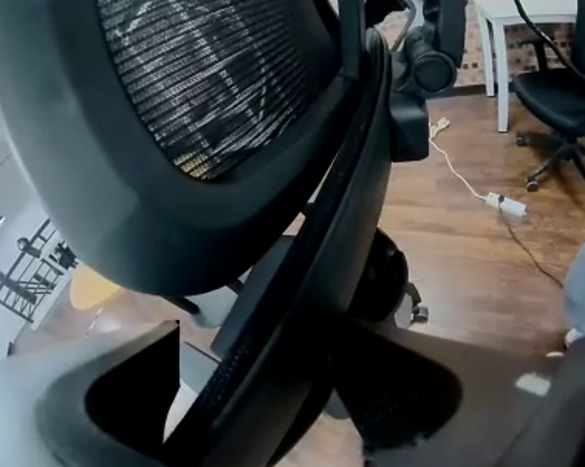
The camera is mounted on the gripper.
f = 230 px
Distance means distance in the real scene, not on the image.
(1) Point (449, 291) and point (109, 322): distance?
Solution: approx 2.90 m
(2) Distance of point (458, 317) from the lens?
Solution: Depth: 0.89 m.
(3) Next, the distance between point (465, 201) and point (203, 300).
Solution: Close to 1.75 m.
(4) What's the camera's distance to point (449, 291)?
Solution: Close to 0.96 m.
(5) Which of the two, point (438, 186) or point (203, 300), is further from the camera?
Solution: Point (203, 300), I'd say.
